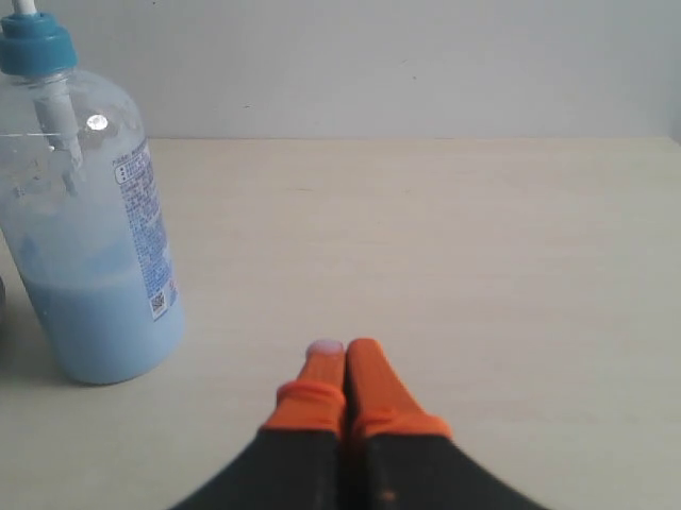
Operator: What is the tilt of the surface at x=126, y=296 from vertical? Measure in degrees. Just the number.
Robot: 2
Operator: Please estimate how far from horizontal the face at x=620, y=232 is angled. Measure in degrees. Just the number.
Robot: 0
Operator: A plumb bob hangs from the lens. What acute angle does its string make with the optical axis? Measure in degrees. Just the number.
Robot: 55
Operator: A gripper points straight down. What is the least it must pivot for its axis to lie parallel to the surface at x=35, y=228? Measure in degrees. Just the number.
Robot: 0
